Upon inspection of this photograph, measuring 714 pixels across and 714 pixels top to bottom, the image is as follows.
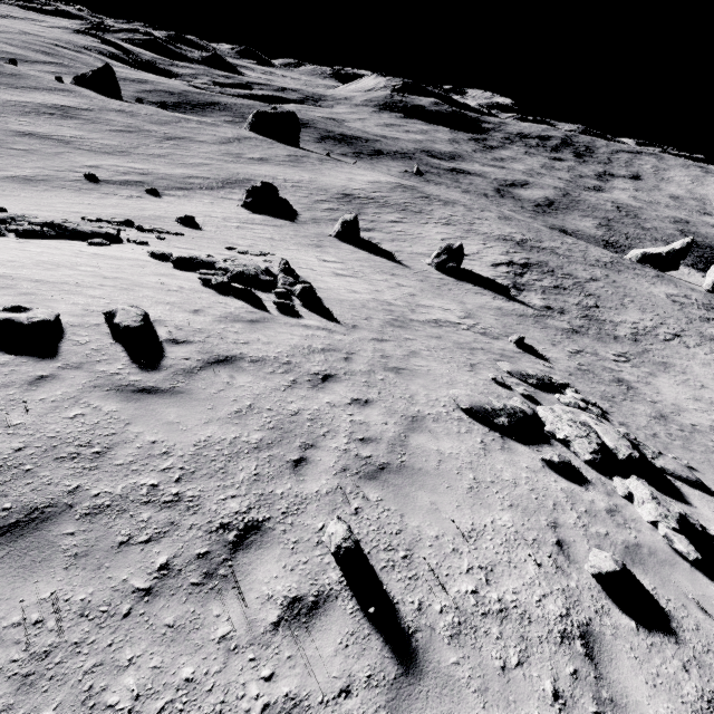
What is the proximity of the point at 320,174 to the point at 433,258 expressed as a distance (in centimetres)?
3583

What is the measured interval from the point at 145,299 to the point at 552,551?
10.0 m

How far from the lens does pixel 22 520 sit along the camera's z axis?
11.9 feet

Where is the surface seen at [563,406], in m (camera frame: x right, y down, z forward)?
(5.91, 1.42, 10.20)

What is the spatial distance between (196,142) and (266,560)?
241 ft

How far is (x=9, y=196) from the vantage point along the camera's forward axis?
25047mm

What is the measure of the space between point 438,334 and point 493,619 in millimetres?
11135

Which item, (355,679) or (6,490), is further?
(6,490)

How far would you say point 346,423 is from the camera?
6.62 meters

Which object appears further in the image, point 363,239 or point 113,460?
point 363,239

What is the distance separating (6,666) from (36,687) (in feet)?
0.99

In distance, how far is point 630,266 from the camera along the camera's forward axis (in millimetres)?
44969

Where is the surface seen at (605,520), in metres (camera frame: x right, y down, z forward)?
(4.32, 2.84, 6.21)

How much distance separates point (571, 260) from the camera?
1567 inches

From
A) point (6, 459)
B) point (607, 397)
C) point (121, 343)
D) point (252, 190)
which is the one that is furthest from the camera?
point (252, 190)

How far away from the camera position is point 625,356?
2048cm

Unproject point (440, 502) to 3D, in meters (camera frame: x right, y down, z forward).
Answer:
(1.28, 2.25, 5.51)

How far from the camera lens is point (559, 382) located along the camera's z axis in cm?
1278

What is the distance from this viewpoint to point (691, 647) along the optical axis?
443 centimetres

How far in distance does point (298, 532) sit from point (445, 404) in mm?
5144

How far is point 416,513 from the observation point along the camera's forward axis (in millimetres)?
5188

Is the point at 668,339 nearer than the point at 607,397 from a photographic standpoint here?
No

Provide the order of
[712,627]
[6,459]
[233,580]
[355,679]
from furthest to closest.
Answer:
[712,627] > [6,459] > [233,580] > [355,679]
